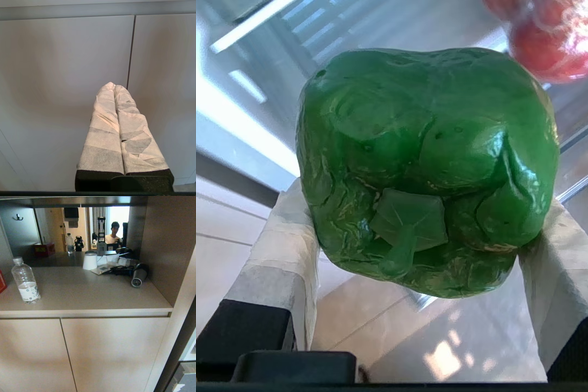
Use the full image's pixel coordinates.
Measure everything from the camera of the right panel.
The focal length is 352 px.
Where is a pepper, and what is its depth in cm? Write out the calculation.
Position in the image: (427, 164)
Edge pixels: (300, 173), (556, 172)
Span in the image = √((556 − 300)² + (173 − 172)²) = 256 px
Physical span ≈ 6.4 cm
Distance from the camera = focal length × physical span / span in the image = 352 × 6.4 / 256 = 8.8 cm
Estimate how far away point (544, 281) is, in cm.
8.7
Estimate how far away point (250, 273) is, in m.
0.077
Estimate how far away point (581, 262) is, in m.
0.081
